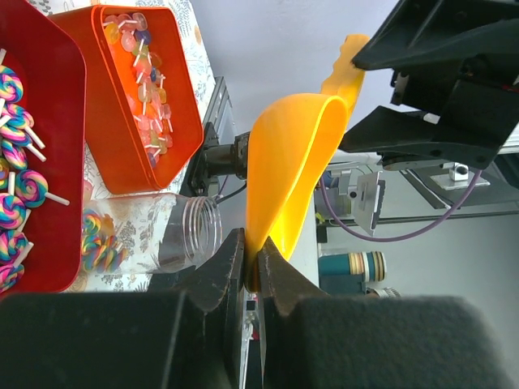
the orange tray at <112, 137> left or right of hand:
Left
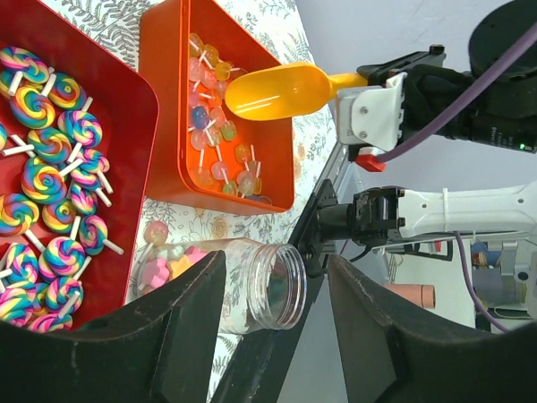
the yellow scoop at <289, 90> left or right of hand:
Right
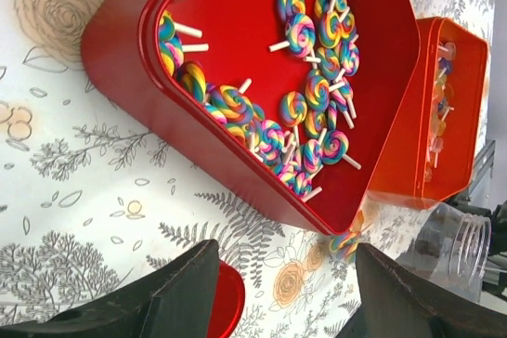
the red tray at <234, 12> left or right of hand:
Left
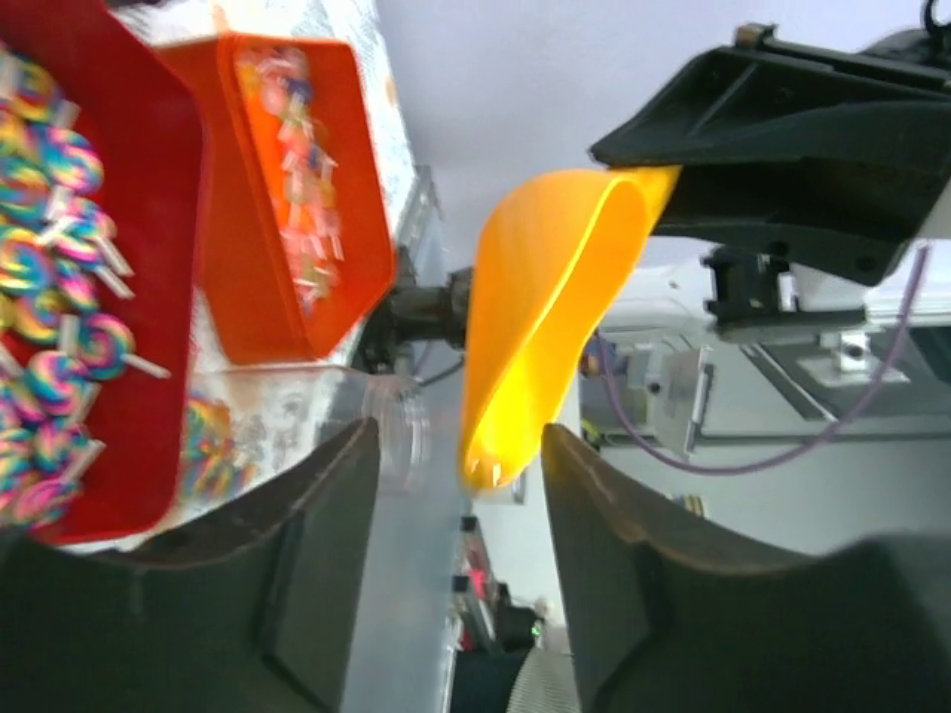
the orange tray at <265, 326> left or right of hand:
Left
